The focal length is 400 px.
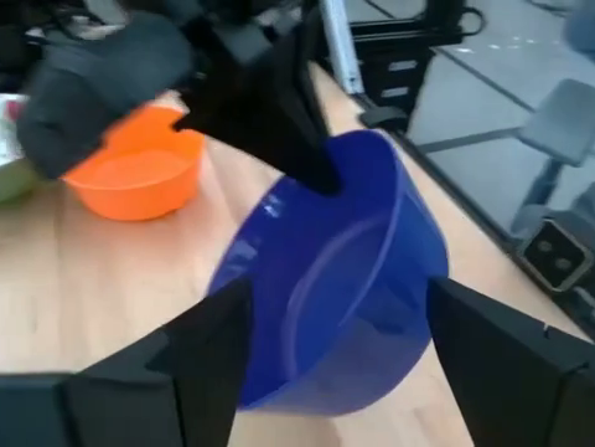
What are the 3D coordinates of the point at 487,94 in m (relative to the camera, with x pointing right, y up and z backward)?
(1.199, 0.807, -2.493)

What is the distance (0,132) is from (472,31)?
2.313 ft

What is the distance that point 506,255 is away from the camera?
1.092 ft

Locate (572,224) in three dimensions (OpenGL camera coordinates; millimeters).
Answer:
(199, 0, -284)

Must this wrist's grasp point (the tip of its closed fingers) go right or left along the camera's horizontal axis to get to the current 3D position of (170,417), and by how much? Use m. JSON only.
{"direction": "left", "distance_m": 0.031}

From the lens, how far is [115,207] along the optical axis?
31.2 centimetres

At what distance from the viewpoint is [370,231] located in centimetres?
18.9

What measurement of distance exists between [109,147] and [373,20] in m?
0.488

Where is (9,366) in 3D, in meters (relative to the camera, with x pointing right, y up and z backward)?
(-0.173, -0.086, -0.242)

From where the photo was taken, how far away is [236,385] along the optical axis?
0.287ft

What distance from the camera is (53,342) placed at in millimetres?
254

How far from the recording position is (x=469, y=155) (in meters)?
1.990

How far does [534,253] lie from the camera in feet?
0.994

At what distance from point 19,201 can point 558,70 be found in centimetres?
342.6

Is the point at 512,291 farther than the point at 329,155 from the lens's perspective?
Yes

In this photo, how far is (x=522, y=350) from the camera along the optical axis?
0.212 ft

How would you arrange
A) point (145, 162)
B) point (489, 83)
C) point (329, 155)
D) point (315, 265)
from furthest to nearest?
point (489, 83), point (145, 162), point (315, 265), point (329, 155)

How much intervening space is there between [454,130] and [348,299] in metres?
2.210

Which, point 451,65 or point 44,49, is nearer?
point 44,49

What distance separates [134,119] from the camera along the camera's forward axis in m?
0.366

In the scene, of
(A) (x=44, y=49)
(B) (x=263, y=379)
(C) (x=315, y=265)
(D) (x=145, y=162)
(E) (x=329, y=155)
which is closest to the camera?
(B) (x=263, y=379)

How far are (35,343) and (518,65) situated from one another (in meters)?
3.337

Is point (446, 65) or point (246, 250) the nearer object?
point (246, 250)

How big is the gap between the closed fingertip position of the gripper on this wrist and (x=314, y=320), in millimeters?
84

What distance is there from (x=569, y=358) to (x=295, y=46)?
151mm

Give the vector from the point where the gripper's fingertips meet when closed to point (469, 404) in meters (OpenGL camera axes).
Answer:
(0.023, -0.018, 0.026)

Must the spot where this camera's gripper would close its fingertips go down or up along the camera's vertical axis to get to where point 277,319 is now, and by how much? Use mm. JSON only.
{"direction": "down", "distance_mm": 27}
